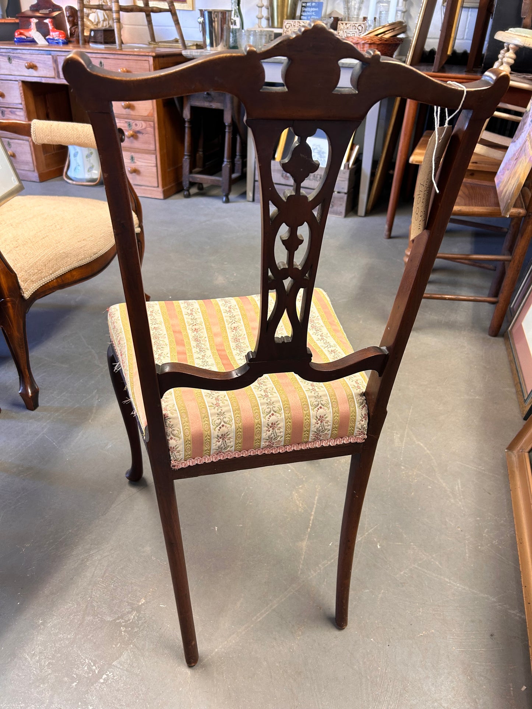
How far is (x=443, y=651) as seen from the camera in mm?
1034

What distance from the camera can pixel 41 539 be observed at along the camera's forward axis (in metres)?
1.21

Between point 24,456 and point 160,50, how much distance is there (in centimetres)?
252

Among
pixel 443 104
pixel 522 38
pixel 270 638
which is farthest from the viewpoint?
pixel 522 38

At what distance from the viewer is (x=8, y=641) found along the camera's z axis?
1.01 metres

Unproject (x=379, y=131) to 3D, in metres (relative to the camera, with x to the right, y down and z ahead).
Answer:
(0.80, -1.56, 3.60)

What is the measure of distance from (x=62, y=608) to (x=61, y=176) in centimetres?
333

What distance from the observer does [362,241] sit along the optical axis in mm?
2797

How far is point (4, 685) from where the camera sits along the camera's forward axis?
948mm

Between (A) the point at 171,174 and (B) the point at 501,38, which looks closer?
(B) the point at 501,38

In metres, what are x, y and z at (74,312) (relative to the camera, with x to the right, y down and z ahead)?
(-0.79, -0.17, 2.11)

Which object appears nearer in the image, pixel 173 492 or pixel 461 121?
pixel 461 121

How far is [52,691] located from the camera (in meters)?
0.94

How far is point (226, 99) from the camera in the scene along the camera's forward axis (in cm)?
294

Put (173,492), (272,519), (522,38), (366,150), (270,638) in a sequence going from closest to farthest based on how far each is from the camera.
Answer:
(173,492) < (270,638) < (272,519) < (522,38) < (366,150)

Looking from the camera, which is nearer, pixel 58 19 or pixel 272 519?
pixel 272 519

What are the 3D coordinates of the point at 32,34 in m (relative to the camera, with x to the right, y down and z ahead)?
(-1.48, -2.03, 3.26)

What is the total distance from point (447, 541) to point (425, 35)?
8.28 feet

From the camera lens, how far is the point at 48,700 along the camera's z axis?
0.93 metres

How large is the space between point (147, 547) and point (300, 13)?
326cm

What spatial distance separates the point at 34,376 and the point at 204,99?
6.75 feet

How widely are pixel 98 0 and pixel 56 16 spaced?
0.34 m

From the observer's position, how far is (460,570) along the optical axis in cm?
118
